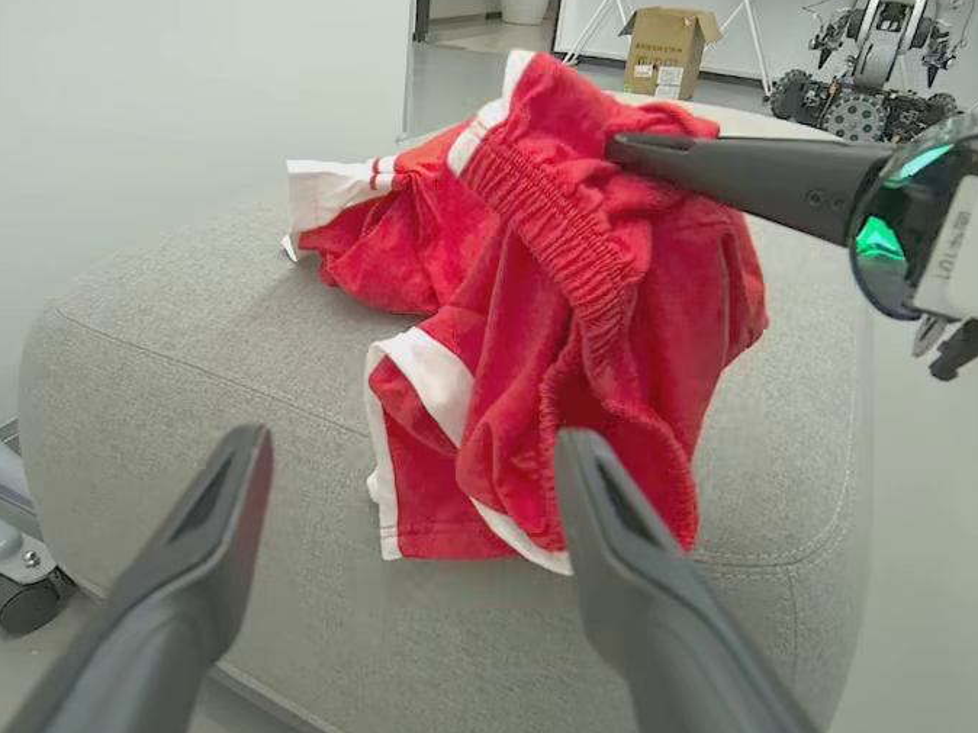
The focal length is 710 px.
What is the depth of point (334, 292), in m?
0.461
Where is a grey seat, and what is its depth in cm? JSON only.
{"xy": [421, 656], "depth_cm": 39.5}
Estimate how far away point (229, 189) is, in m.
1.008
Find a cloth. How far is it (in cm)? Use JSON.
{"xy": [575, 272], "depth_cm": 23.2}
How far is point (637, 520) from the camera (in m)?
0.098
